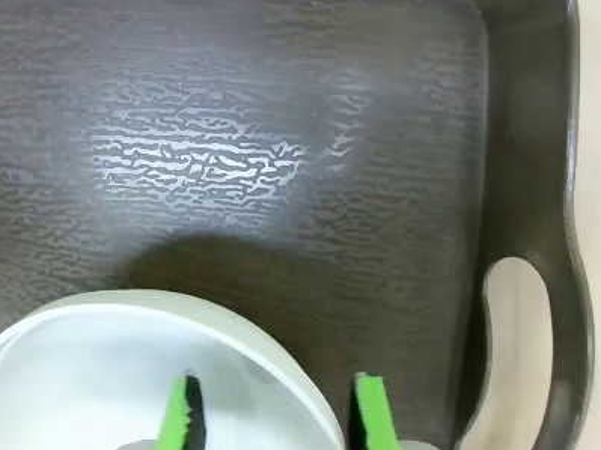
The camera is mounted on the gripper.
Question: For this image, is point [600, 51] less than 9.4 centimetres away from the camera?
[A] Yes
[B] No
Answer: B

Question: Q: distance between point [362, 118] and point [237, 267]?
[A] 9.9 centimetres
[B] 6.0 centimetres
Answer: B

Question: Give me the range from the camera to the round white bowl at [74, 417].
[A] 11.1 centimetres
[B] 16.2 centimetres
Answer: B

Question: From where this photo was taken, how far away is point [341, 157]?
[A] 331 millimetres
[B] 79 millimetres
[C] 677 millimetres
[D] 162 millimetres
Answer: D

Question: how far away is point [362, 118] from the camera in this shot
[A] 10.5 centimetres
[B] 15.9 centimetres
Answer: B

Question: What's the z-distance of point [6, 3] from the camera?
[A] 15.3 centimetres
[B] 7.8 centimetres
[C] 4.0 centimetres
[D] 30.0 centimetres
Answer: A

